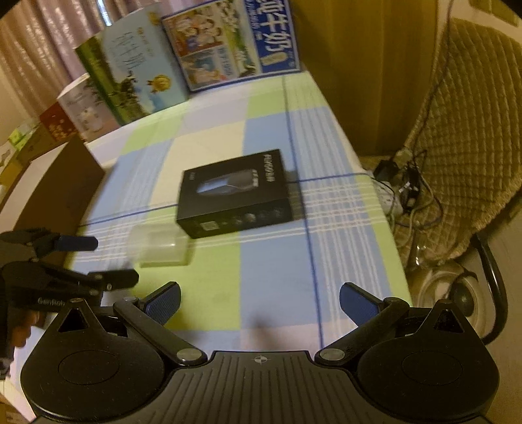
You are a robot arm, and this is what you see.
Operator: If the brown shoebox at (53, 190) were slid sideways to the farther side edge of the photo, which edge would it reach, right or left?
Robot: right
Operator: Would you need to add to the brown shoebox's x-coordinate to reach the centre's x?
Robot: yes
